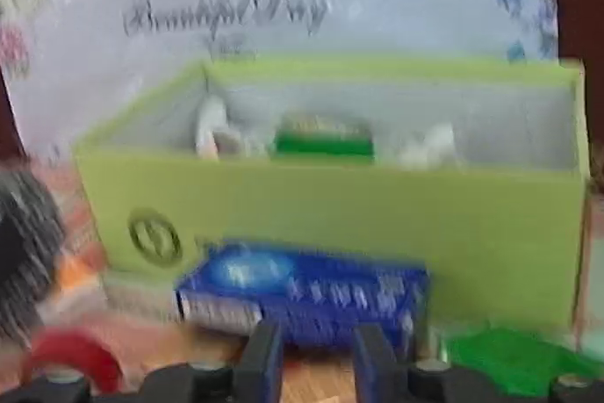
With x increasing rightward, is the step dx from the image centre to the green box at (495, 233) positive?
yes
Which side of the green box at (495, 233) do I nudge, left or right, so it ends up farther from the middle of the image?
left
